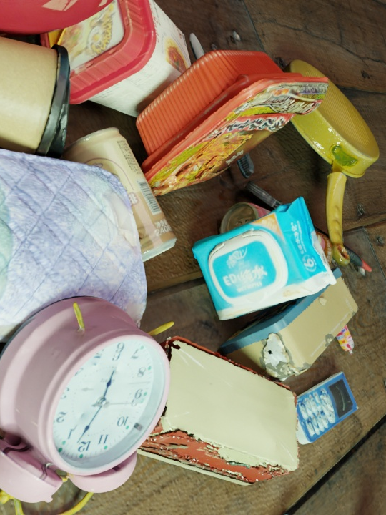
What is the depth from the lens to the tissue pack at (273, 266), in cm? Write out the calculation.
Edges: (206, 285), (318, 241)
Actual size parallel to the image plane: about 12.0 cm
Size in pixels = sqrt((318 - 206)^2 + (285 - 241)^2) = 120 px
Focal length: about 660 px
Distance = focal length * actual size / size in pixels = 660 * 12.0 / 120 = 66.0 cm
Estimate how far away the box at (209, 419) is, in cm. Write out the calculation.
Edges: (159, 419), (299, 461)
Actual size parallel to the image plane: about 12.7 cm
Size in pixels = sqrt((299 - 159)^2 + (461 - 419)^2) = 146 px
Distance = focal length * actual size / size in pixels = 660 * 12.7 / 146 = 57.4 cm
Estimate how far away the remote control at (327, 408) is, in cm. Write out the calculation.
Edges: (296, 433), (354, 399)
Actual size parallel to the image plane: about 7.7 cm
Size in pixels = sqrt((354 - 296)^2 + (433 - 399)^2) = 67 px
Distance = focal length * actual size / size in pixels = 660 * 7.7 / 67 = 75.9 cm
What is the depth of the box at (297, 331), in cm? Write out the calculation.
Edges: (223, 354), (343, 277)
Actual size parallel to the image plane: about 15.3 cm
Size in pixels = sqrt((343 - 223)^2 + (354 - 277)^2) = 143 px
Distance = focal length * actual size / size in pixels = 660 * 15.3 / 143 = 70.6 cm
